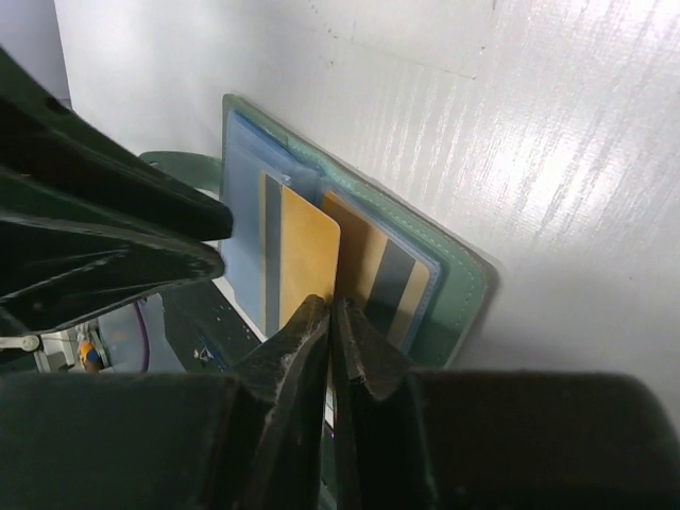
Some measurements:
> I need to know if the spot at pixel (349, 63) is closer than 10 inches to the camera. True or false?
True
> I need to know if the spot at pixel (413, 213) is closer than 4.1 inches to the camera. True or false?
False
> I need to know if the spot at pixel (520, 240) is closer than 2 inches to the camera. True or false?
False
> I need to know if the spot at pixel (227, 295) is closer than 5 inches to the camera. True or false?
False
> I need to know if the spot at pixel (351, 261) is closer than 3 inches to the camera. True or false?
False
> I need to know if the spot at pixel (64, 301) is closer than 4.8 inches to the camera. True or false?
False
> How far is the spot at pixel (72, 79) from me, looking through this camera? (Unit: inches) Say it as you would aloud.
Eighteen inches
